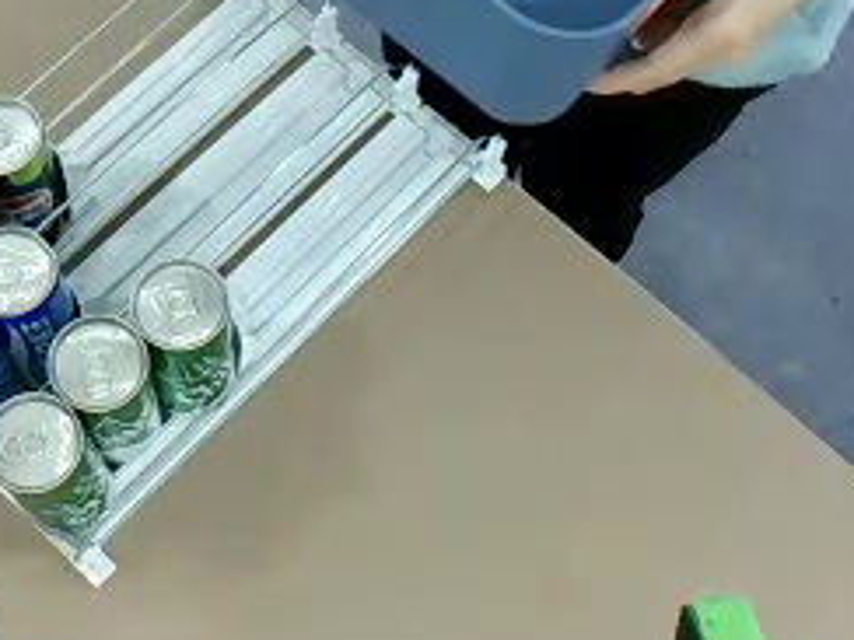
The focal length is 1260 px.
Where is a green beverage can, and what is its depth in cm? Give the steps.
Position in the image: (183, 313)
Opposite edges: (148, 345), (233, 323)
Apparent span = √((233 − 148)² + (345 − 323)²) = 88 px
Physical span ≈ 4.5 cm
Depth = focal length × physical span / apparent span = 1260 × 4.5 / 88 = 64.4 cm
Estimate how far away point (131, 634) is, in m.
0.72
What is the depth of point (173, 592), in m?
0.73
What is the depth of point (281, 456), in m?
0.76
